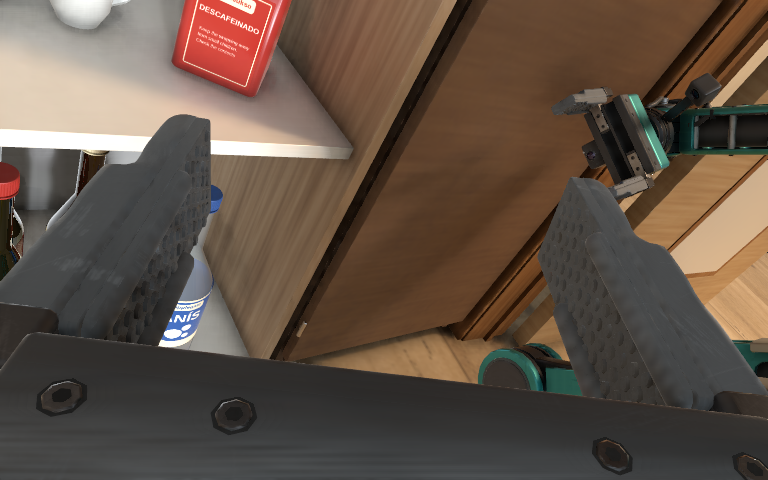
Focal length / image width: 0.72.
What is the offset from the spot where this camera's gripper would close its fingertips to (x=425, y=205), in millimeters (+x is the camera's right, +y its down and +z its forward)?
(52, -31, 556)

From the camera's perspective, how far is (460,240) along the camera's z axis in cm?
83.0

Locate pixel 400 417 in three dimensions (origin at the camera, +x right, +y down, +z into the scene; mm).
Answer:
(2, 20, 63)

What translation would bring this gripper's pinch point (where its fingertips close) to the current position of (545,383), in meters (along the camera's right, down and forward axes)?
(0.143, 0.141, 0.342)

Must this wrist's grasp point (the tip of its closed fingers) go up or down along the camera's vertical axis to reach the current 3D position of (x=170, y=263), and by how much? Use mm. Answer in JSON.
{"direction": "down", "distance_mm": 18}

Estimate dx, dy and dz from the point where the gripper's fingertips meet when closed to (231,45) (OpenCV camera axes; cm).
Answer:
(-15.2, -18.0, 39.7)

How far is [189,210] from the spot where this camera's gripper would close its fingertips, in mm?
52

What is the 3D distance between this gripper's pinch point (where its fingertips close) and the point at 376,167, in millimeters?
492

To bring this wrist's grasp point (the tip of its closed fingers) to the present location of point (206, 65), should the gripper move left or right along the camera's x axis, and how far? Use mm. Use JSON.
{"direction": "left", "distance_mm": 181}

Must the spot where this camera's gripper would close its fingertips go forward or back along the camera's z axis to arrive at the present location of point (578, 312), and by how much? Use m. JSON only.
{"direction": "back", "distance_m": 0.021}

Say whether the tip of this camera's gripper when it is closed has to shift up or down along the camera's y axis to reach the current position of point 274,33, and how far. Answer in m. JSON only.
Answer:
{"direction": "up", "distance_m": 0.190}

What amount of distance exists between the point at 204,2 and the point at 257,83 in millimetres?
90

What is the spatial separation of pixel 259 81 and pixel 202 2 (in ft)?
0.29

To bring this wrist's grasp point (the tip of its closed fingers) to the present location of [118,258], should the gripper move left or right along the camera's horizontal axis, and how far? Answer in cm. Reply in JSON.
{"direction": "left", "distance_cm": 4.5}

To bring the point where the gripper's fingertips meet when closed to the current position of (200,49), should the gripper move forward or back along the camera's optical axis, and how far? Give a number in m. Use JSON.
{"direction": "forward", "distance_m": 0.399}

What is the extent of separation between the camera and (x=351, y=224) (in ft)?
2.25

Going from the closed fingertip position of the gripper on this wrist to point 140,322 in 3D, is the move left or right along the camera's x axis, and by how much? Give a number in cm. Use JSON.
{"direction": "left", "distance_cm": 4.7}

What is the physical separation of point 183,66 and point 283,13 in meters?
0.12

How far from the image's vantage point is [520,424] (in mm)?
66

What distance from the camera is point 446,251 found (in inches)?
32.81
